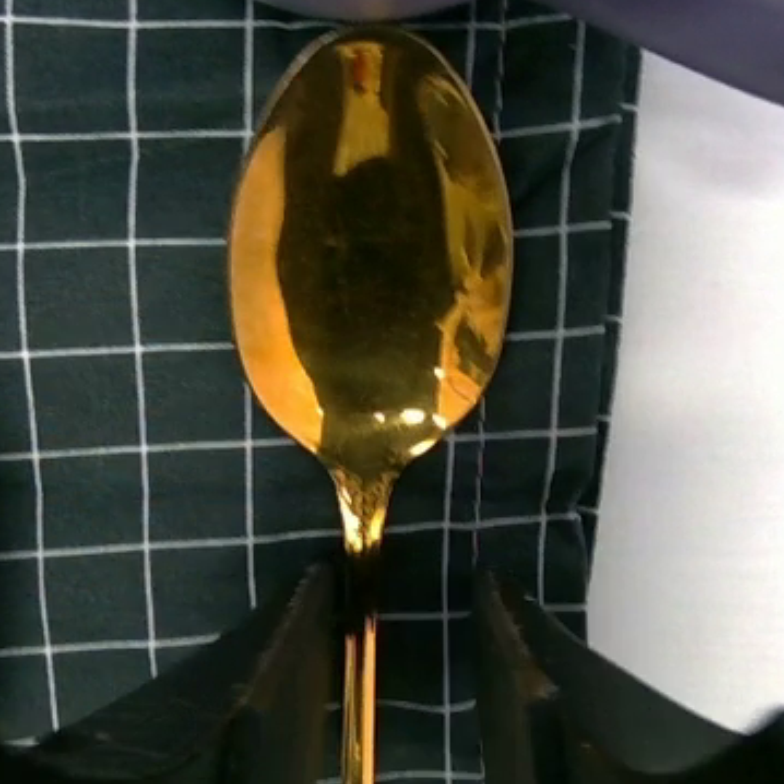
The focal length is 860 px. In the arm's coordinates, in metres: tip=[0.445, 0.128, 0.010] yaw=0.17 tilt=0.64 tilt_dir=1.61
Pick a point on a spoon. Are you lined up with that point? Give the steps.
Spoon: pixel (370, 245)
Going straight down, the gripper lands at: (399, 582)
Error right in the image ≈ -0.005 m
Error up in the image ≈ 0.056 m
Image right, in the arm's axes = (cos(yaw), sin(yaw)) = (cos(0.17), sin(0.17)) = (0.986, 0.169)
Image up, in the arm's axes = (-sin(yaw), cos(yaw)) = (-0.169, 0.986)
Move = error right * image right + error up * image up = -0.005 * (0.986, 0.169) + 0.056 * (-0.169, 0.986) = (-0.014, 0.054) m
Target = tip + move = (0.445, 0.128) + (-0.014, 0.054) = (0.431, 0.182) m
Distance to move = sqrt((-0.014)^2 + 0.054^2) = 0.056 m
Lined up (within 0.02 m)? 0.056 >= 0.02, so no
